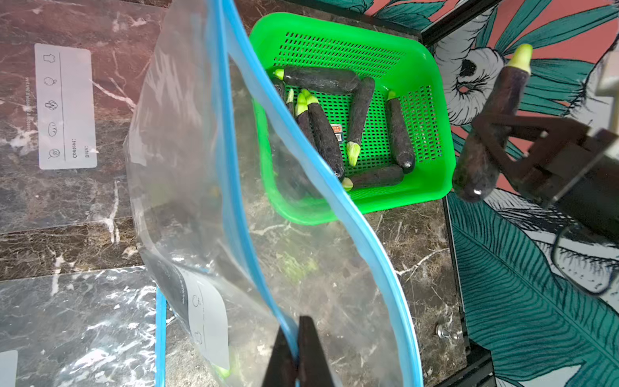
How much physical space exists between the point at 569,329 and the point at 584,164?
19.27 inches

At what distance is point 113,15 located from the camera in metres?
0.331

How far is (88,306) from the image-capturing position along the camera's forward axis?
299 mm

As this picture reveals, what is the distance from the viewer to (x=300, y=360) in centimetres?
7.5

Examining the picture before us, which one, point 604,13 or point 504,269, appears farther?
point 504,269

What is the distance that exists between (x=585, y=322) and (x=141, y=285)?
73.4 cm

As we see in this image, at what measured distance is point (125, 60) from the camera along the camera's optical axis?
0.334m

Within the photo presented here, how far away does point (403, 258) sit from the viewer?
1.804 ft

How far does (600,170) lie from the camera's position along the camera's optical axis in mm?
220

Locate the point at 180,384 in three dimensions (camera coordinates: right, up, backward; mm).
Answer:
(-163, -223, -339)

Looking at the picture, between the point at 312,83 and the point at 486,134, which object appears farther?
the point at 312,83

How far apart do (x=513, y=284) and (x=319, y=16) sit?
670mm

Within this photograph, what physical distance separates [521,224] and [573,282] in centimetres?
11.9

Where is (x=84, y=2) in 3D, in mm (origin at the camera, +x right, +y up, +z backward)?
(-288, 229, -316)

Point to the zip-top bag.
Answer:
[187,155]

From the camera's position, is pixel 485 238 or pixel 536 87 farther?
pixel 485 238

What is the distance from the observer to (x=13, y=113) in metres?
0.277

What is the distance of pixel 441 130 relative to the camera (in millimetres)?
502
